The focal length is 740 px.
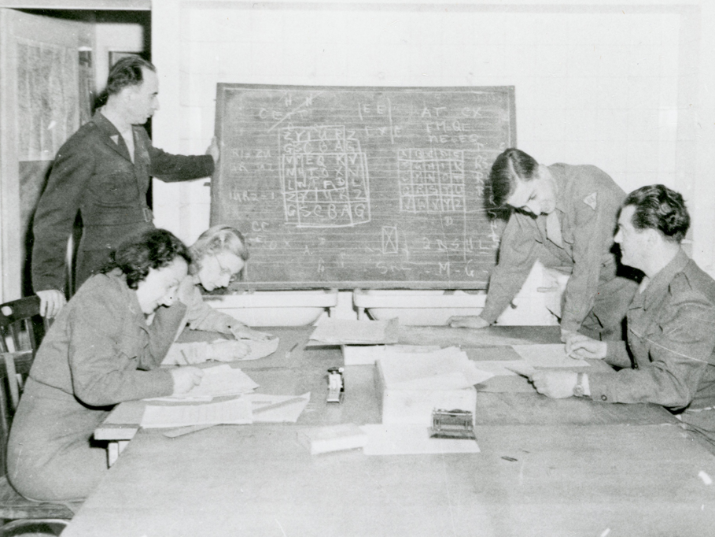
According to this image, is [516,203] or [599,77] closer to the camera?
[516,203]

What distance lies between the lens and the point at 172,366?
2.49m

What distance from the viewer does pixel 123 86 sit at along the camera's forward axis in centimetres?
328

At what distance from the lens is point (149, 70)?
3.32 meters

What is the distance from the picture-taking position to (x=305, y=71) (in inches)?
164

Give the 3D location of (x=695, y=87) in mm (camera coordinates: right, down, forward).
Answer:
(1836, -984, 4008)

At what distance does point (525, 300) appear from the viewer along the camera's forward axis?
13.2 ft

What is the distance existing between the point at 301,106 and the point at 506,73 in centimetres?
116

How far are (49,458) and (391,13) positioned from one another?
3.02 meters

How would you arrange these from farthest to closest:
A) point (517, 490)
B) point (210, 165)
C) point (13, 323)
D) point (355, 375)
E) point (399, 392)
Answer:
point (210, 165), point (13, 323), point (355, 375), point (399, 392), point (517, 490)

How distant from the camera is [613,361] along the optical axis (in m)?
2.49

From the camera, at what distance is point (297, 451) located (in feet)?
5.49

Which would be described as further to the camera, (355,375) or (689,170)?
(689,170)

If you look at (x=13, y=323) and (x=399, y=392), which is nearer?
(x=399, y=392)

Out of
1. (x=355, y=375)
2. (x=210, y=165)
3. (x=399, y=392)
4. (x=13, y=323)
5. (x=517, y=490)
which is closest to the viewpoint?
(x=517, y=490)

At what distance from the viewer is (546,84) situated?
417 centimetres

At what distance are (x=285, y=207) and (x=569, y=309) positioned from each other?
1755 mm

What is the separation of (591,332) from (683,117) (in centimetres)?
169

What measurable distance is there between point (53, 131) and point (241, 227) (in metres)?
1.39

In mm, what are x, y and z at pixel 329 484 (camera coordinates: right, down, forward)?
(-57, 436, 1505)

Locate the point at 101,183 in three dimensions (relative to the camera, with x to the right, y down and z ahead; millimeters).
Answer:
(-1111, -368, 3254)

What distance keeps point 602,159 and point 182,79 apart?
7.77 ft

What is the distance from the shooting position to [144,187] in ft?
11.5
